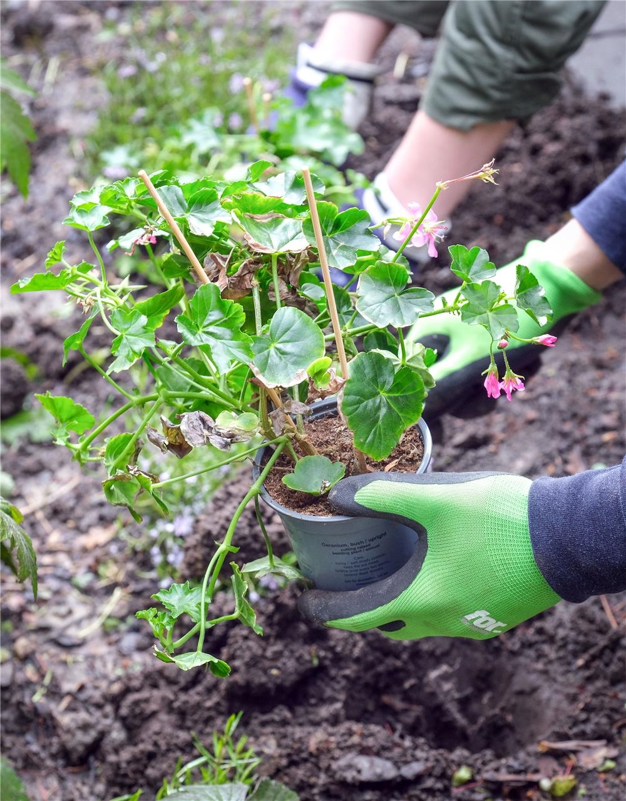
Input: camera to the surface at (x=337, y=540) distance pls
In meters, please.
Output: ~0.815 meters.
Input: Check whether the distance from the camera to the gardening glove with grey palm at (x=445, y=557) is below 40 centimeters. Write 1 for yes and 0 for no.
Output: 0
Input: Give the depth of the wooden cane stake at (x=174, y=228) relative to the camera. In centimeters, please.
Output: ~72.7 centimeters.
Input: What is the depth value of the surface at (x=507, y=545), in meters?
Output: ~0.800 meters.
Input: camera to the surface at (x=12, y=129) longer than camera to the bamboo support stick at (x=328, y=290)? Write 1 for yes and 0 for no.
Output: 1
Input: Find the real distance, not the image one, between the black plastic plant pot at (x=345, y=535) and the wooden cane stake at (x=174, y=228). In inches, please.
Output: ~9.9 inches.
